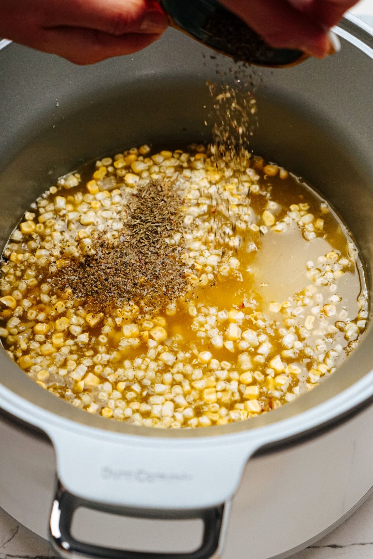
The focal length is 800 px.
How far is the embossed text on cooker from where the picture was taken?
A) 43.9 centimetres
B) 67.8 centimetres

A) 43.9 centimetres

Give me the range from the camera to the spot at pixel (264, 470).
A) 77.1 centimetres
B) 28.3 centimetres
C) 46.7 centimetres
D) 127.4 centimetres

C) 46.7 centimetres

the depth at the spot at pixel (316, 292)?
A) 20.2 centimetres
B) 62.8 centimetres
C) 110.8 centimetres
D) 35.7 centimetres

B) 62.8 centimetres

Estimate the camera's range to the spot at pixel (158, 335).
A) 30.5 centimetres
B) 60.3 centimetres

B) 60.3 centimetres

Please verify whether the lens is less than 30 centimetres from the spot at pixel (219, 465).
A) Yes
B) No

B) No

